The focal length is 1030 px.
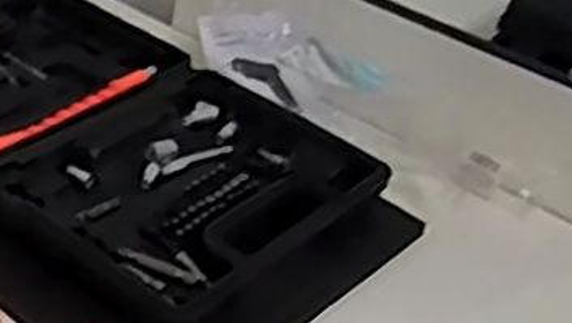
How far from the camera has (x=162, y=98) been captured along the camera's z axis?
28.22 inches

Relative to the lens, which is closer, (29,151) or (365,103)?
(29,151)

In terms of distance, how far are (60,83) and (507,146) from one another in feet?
1.03

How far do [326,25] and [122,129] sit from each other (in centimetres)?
18.1

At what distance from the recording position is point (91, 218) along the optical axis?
600mm

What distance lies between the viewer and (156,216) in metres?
0.59

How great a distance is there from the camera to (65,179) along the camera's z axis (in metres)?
0.62

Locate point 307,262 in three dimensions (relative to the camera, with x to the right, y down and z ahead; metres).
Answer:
(0.012, 0.058, 0.604)

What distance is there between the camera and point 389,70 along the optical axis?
29.43 inches

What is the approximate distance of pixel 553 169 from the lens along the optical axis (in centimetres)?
70.1

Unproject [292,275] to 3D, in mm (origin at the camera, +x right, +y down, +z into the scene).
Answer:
(4, 65, 592)

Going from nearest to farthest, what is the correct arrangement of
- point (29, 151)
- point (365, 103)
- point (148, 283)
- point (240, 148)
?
point (148, 283) → point (29, 151) → point (240, 148) → point (365, 103)

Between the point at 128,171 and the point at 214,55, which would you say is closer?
the point at 128,171

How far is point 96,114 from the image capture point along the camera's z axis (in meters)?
0.69

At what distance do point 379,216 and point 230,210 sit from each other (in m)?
0.12

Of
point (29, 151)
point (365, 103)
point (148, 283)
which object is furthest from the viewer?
point (365, 103)

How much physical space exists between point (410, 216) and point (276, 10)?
19.8 cm

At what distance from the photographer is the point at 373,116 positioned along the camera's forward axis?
764 mm

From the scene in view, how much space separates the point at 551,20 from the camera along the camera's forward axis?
2.703 ft

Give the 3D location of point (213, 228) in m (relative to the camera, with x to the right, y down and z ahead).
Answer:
(-0.041, 0.038, 0.585)

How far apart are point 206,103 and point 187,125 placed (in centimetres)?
3.2

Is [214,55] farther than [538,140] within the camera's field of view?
Yes

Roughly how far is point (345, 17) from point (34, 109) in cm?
23.4
